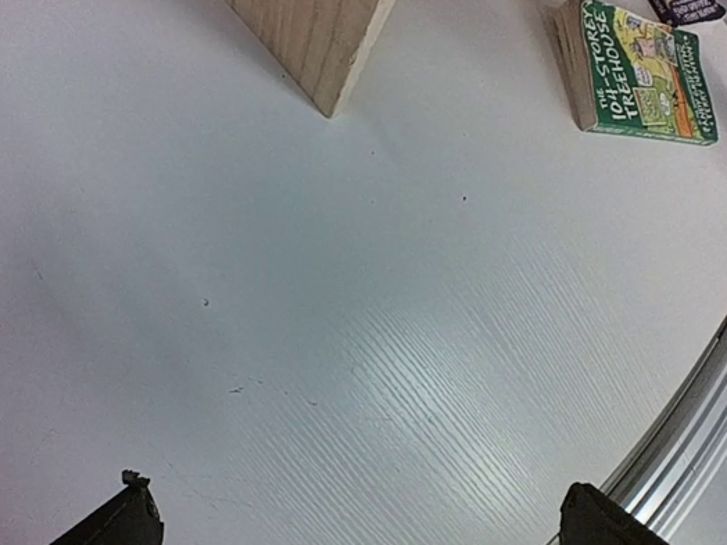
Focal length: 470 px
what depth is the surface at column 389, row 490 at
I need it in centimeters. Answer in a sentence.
Measured from the camera, the surface at column 389, row 490 is 31.8 cm away.
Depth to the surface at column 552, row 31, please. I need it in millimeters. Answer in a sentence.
In this image, the depth of the surface at column 552, row 31 is roughly 394 mm.
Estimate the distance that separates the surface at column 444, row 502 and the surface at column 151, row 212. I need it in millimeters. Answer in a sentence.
The surface at column 151, row 212 lies at a distance from the surface at column 444, row 502 of about 299 mm.
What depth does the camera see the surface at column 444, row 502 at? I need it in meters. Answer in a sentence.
The camera is separated from the surface at column 444, row 502 by 0.326 m.
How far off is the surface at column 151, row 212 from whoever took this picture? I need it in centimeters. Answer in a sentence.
The surface at column 151, row 212 lies at roughly 30.0 cm from the camera.
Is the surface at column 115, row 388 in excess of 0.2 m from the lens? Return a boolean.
True
